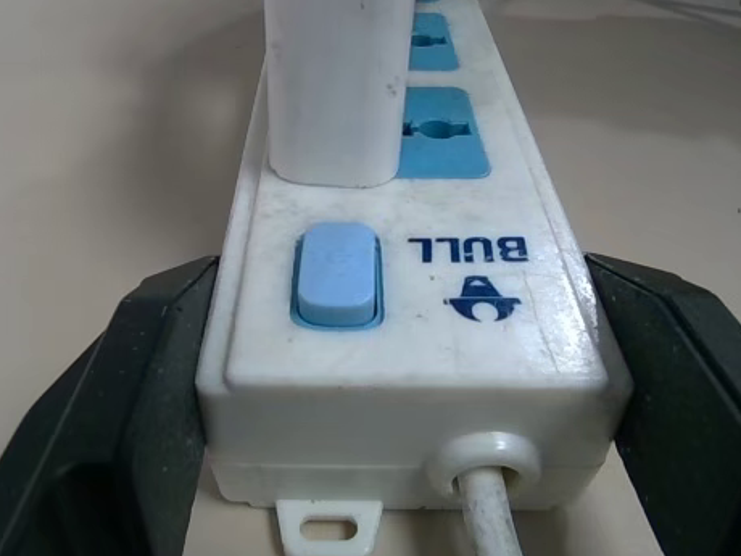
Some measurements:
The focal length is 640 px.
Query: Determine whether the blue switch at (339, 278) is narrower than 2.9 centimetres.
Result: Yes.
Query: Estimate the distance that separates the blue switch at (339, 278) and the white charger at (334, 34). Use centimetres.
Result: 3.5 centimetres.
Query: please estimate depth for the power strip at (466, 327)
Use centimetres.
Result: 8.6 centimetres.
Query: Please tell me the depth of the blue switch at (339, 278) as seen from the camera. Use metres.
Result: 0.089 metres.
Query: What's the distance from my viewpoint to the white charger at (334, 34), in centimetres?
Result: 9.2 centimetres.
